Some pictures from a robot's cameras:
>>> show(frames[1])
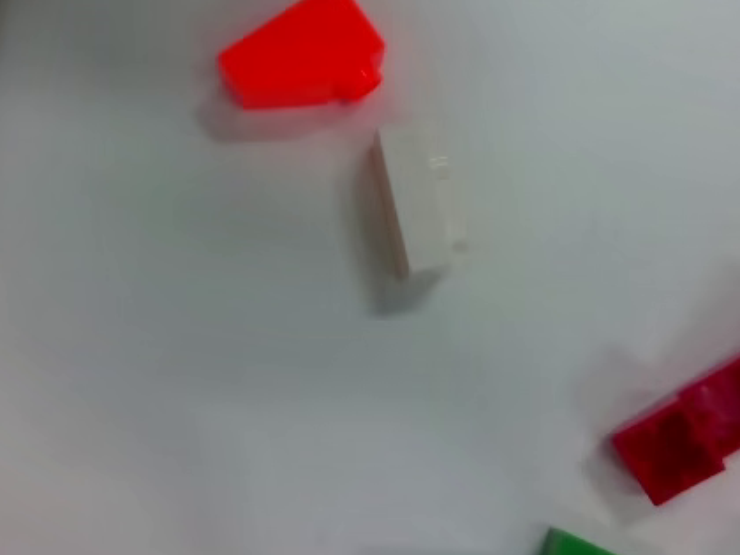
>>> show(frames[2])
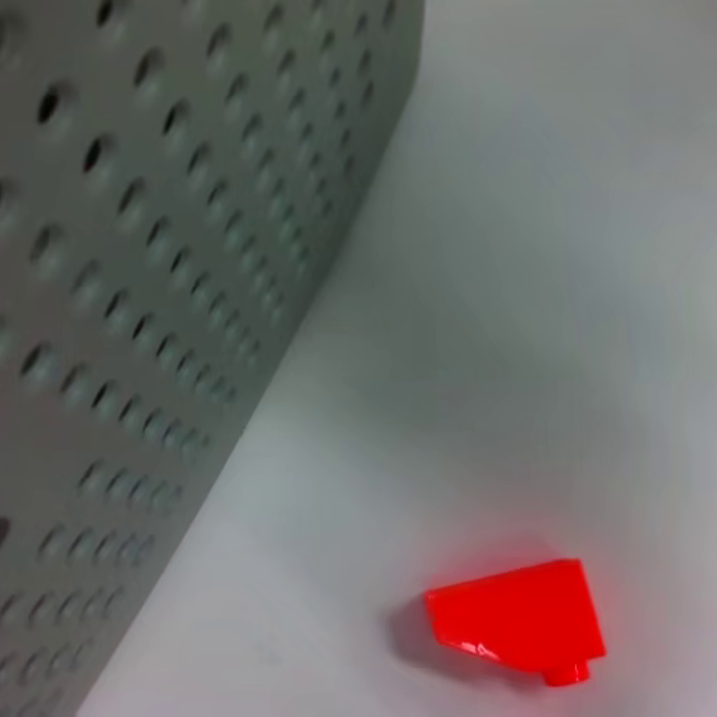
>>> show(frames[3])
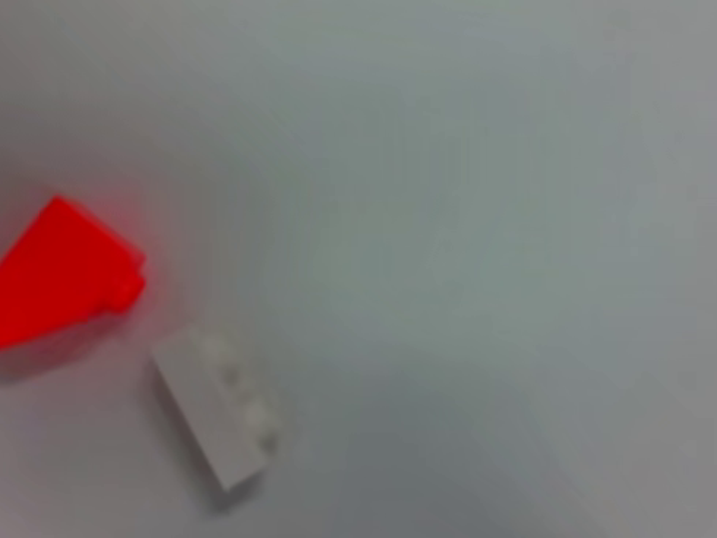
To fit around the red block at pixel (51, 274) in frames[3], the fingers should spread 20 millimeters.
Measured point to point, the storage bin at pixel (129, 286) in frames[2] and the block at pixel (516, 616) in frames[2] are 110 millimeters apart.
